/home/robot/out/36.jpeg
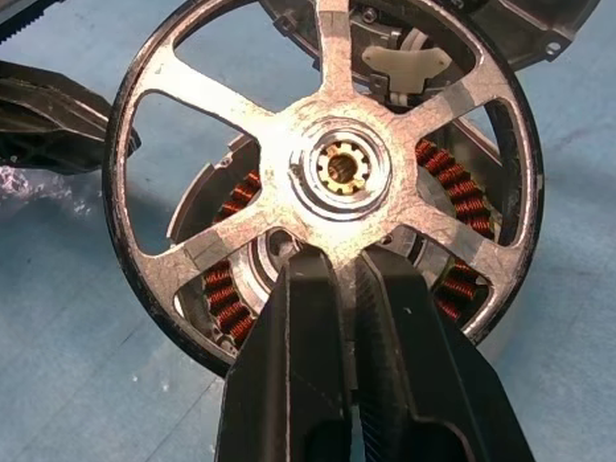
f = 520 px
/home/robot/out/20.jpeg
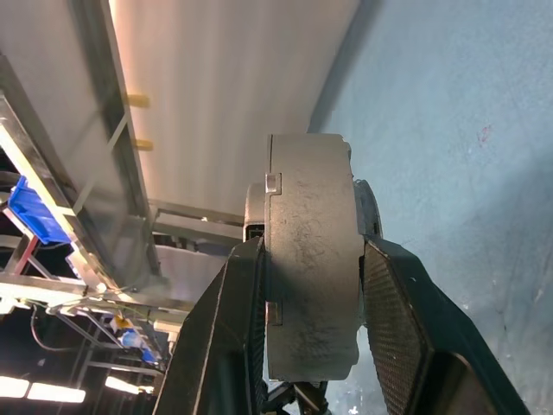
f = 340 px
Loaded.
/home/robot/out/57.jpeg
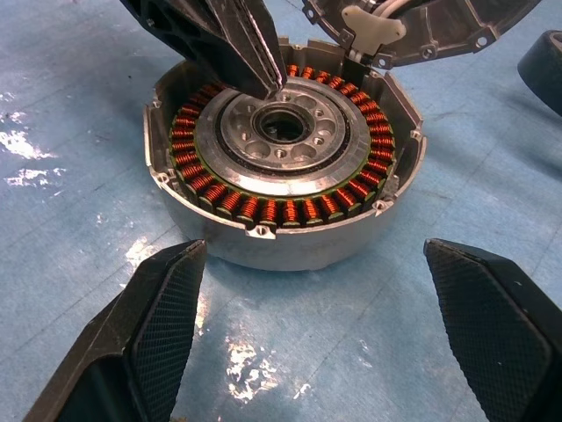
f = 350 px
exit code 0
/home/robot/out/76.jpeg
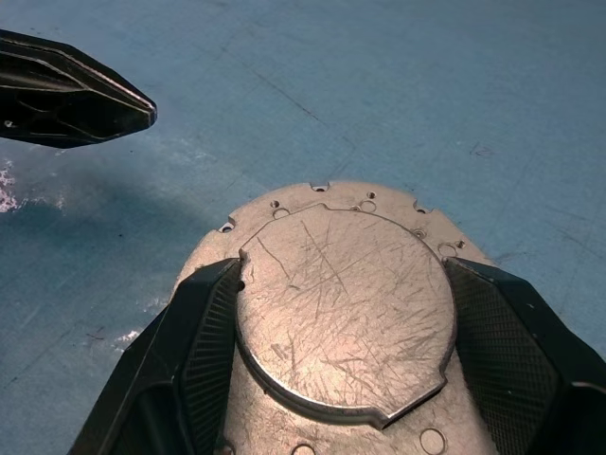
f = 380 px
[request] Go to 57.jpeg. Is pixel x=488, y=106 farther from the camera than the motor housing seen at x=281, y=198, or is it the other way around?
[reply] Pixel x=488, y=106.
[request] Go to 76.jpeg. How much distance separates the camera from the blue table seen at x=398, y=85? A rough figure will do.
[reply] 22 centimeters or so.
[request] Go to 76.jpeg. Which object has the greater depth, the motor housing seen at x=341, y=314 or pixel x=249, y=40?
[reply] Looks like pixel x=249, y=40.
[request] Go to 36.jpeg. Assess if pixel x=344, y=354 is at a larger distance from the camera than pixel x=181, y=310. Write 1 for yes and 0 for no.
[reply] 0
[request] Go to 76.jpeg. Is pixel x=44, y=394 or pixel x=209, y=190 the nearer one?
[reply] Pixel x=44, y=394 is the nearer one.
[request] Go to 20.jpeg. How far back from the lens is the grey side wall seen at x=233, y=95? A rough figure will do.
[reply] Its depth is about 75 centimeters.
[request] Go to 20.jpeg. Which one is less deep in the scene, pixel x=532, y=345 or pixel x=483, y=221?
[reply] Pixel x=532, y=345 is the nearer one.
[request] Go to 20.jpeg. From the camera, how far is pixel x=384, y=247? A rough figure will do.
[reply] 8 centimeters.
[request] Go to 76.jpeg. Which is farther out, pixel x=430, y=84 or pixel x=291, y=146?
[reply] Pixel x=430, y=84.
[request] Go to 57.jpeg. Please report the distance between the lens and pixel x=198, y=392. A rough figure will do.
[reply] 11 centimeters or so.
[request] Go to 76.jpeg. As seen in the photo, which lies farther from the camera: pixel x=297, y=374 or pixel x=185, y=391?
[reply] The farther one is pixel x=297, y=374.
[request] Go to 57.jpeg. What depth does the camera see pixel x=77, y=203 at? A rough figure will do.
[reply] That's 14 centimeters.
